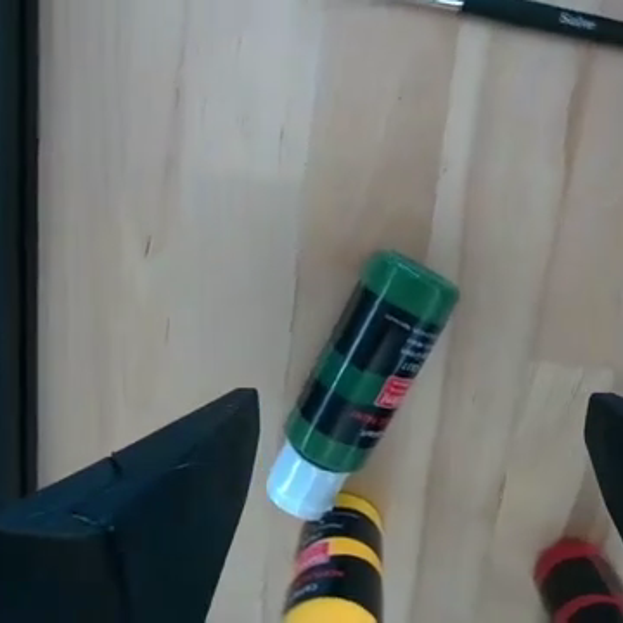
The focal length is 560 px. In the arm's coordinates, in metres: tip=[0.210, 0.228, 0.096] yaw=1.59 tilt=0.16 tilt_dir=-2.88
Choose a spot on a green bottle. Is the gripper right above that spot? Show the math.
Green bottle: at (367, 374)
Going straight down, the gripper lands at: (409, 331)
Gap right in the picture: about -0.014 m
Gap up in the picture: about -0.015 m
Picture right, in the arm's axes = (cos(yaw), sin(yaw)) = (cos(1.59), sin(1.59)) = (-0.019, 1.000)
Picture up, in the arm's axes = (-sin(yaw), cos(yaw)) = (-1.000, -0.019)
Move = gap right * picture right + gap up * picture up = -0.014 * (-0.019, 1.000) + (-0.015) * (-1.000, -0.019) = (0.015, -0.014) m
New position = tip + move = (0.210, 0.228) + (0.015, -0.014) = (0.225, 0.214) m
Distance to move = sqrt(0.015^2 + (-0.014)^2) = 0.021 m
Lined up (within 0.02 m)? 0.021 >= 0.02, so no
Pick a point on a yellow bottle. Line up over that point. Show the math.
Yellow bottle: at (336, 568)
Going straight down, the gripper lands at: (409, 331)
Gap right in the picture: about -0.023 m
Gap up in the picture: about -0.078 m
Picture right, in the arm's axes = (cos(yaw), sin(yaw)) = (cos(1.59), sin(1.59)) = (-0.019, 1.000)
Picture up, in the arm's axes = (-sin(yaw), cos(yaw)) = (-1.000, -0.019)
Move = gap right * picture right + gap up * picture up = -0.023 * (-0.019, 1.000) + (-0.078) * (-1.000, -0.019) = (0.078, -0.022) m
New position = tip + move = (0.210, 0.228) + (0.078, -0.022) = (0.288, 0.206) m
Distance to move = sqrt(0.078^2 + (-0.022)^2) = 0.081 m
Lined up to begin with (within 0.02 m)? 0.081 >= 0.02, so no
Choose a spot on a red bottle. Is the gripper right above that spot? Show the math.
Red bottle: at (570, 580)
Going straight down, the gripper lands at: (409, 331)
Gap right in the picture: about 0.065 m
Gap up in the picture: about -0.104 m
Picture right, in the arm's axes = (cos(yaw), sin(yaw)) = (cos(1.59), sin(1.59)) = (-0.019, 1.000)
Picture up, in the arm's axes = (-sin(yaw), cos(yaw)) = (-1.000, -0.019)
Move = gap right * picture right + gap up * picture up = 0.065 * (-0.019, 1.000) + (-0.104) * (-1.000, -0.019) = (0.103, 0.067) m
New position = tip + move = (0.210, 0.228) + (0.103, 0.067) = (0.313, 0.295) m
Distance to move = sqrt(0.103^2 + 0.067^2) = 0.123 m
Lined up (within 0.02 m)? 0.123 >= 0.02, so no
